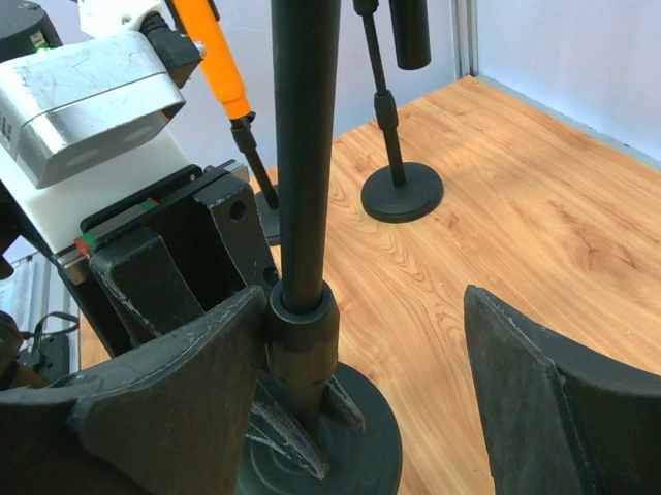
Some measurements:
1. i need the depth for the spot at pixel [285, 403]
About 0.177 m.
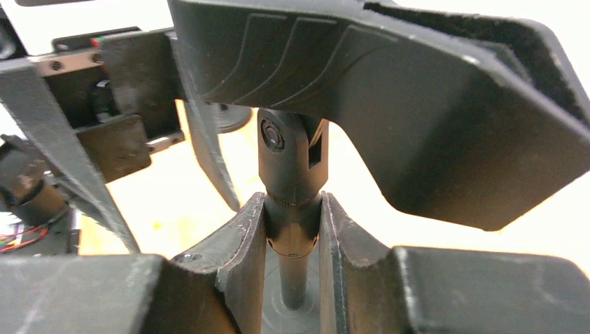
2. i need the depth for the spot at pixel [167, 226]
About 0.468 m.
